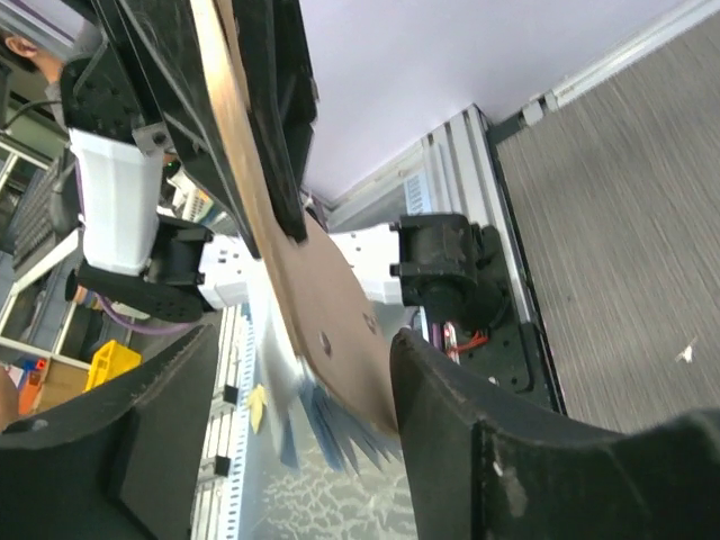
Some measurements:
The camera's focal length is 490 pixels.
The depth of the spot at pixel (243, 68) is 139 mm.
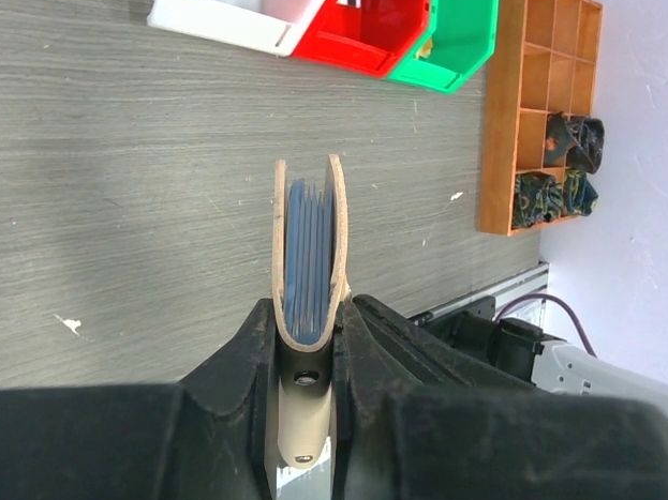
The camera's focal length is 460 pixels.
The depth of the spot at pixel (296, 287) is 128 mm.
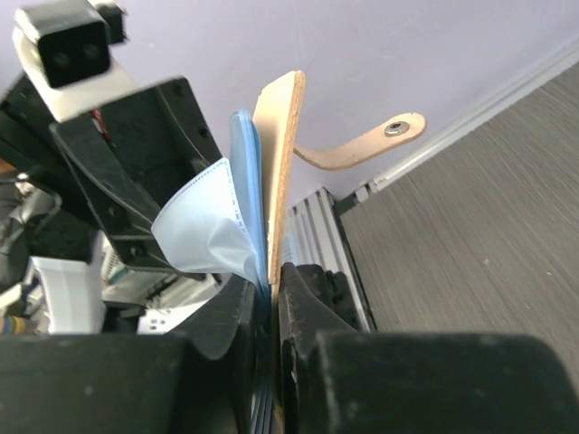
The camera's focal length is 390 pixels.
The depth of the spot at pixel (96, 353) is 33 mm.
